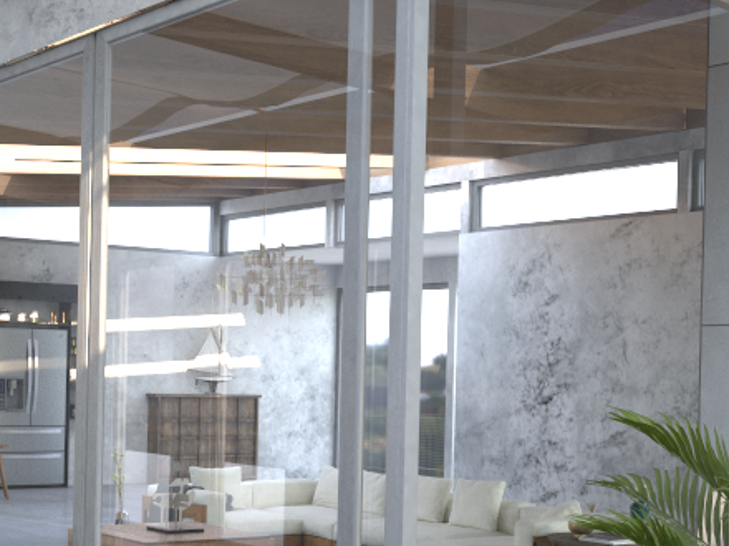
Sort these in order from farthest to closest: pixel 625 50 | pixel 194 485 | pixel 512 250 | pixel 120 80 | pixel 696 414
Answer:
pixel 120 80, pixel 194 485, pixel 512 250, pixel 625 50, pixel 696 414

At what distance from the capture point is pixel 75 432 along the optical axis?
5382 mm

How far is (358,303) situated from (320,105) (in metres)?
0.61

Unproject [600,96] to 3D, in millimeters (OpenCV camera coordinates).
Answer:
(552, -411, 3529)

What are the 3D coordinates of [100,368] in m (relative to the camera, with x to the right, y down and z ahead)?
(-0.96, 0.34, 5.26)

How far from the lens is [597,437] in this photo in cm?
346

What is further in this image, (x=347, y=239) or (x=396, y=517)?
(x=347, y=239)

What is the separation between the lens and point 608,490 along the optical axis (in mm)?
3423

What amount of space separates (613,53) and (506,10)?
0.40 metres

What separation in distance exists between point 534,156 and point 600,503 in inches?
34.4

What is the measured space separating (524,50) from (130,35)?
1.93 meters

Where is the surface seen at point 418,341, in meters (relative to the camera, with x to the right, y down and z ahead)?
(0.14, 0.18, 3.92)

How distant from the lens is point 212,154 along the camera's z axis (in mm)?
4730

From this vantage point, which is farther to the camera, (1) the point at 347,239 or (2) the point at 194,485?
(2) the point at 194,485

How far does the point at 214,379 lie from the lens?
4647 millimetres

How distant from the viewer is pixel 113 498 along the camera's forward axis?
514 cm

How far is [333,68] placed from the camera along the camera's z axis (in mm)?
4233

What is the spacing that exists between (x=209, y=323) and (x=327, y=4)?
1.09m

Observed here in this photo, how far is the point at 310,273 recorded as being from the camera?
4.27 m

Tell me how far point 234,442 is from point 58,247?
1441mm

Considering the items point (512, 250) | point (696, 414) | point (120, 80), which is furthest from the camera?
point (120, 80)

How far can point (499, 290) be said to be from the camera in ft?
12.3

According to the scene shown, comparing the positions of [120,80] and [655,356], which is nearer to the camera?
[655,356]
